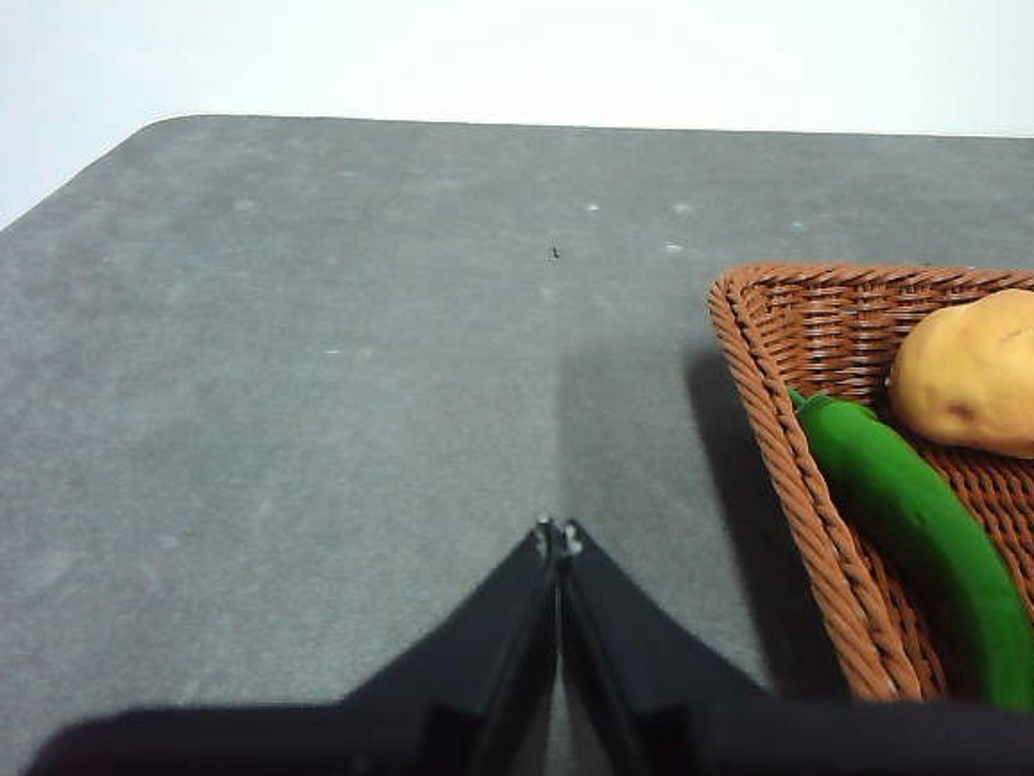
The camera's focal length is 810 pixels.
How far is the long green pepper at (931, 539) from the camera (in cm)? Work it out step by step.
True size: about 2.9 cm
Opposite edges: (893, 563), (971, 515)
Apparent size = sqrt((971 - 893)^2 + (563 - 515)^2) = 92 px
Depth = focal length * true size / apparent size = 810 * 2.9 / 92 = 25.5 cm
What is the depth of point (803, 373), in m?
0.364
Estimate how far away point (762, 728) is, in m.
0.055
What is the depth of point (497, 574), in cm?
11.0
